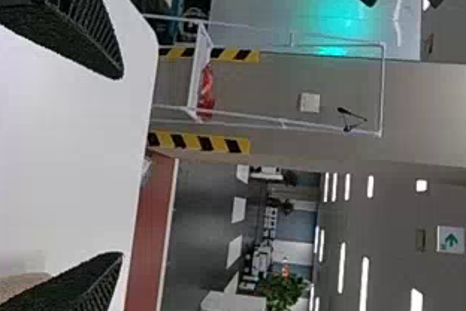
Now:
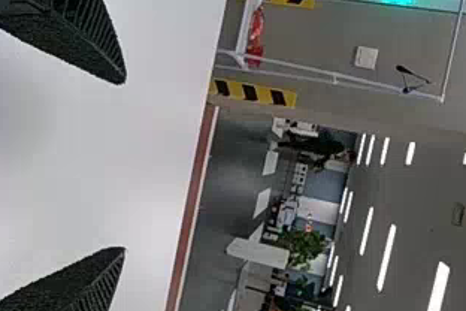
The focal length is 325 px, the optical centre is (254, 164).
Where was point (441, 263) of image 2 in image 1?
[414, 291]
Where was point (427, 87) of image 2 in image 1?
[365, 124]
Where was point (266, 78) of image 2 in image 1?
[219, 128]
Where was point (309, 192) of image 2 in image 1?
[282, 234]
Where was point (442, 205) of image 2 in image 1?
[406, 232]
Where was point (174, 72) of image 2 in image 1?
[105, 135]
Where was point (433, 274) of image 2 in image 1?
[409, 303]
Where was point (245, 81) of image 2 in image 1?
[199, 133]
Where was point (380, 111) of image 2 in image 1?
[328, 150]
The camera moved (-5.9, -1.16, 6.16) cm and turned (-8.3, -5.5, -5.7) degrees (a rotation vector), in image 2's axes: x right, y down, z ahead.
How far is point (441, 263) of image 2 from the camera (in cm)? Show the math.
Same point in image 1: (414, 291)
Lens distortion: small
With the camera's turn undone = (414, 291) rotated by (8.3, 5.5, 5.7) degrees = (434, 261)
Disparity in x = 434 − 441 = -7 px, too small to triangulate
Depth ≈ 367.9 cm
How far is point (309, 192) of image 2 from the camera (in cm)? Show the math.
Same point in image 1: (282, 234)
Lens distortion: small
With the camera's turn undone = (282, 234) rotated by (8.3, 5.5, 5.7) degrees = (308, 190)
Disparity in y = 190 − 192 = -2 px, too small to triangulate
Depth ≈ 1420.0 cm
